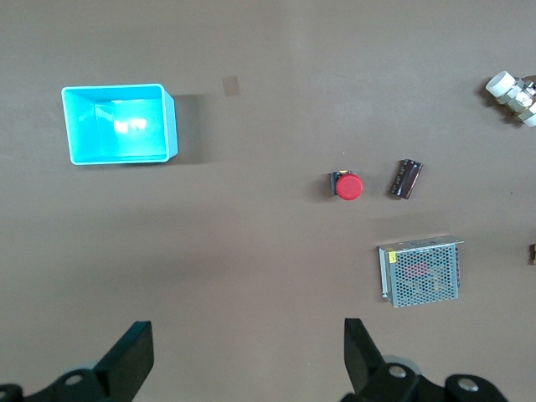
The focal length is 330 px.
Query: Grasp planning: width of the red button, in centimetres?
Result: around 3.9 cm
